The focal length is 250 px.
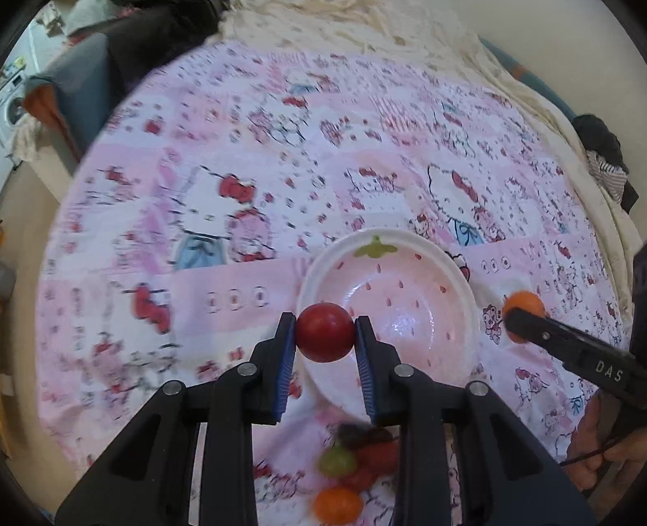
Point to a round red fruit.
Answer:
(324, 331)

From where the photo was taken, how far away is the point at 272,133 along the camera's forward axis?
31.1cm

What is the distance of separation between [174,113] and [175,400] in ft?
1.187

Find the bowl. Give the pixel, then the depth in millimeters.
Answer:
[453, 278], 264 millimeters

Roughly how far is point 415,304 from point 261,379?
0.225 meters

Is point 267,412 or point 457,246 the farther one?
point 457,246

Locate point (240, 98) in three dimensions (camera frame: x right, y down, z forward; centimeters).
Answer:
(-13.6, -26.7, 33.1)

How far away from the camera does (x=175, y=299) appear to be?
0.195m

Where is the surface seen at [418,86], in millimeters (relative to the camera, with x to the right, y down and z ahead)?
(236, -437, 479)

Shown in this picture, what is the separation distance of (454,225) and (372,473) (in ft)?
0.988

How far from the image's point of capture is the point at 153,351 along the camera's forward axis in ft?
0.571

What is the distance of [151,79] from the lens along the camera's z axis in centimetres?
23.9

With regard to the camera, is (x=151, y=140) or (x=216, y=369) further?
(x=151, y=140)

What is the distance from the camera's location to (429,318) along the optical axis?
25.8 centimetres

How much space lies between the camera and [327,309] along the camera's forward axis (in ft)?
0.371

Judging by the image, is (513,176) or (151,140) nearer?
(151,140)

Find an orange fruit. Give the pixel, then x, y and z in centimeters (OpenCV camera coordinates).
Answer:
(527, 303), at (15.5, 3.2, 14.4)

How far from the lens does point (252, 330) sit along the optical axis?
210 mm

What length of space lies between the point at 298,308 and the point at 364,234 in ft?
0.342

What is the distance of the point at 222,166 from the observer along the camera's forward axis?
26.9 cm
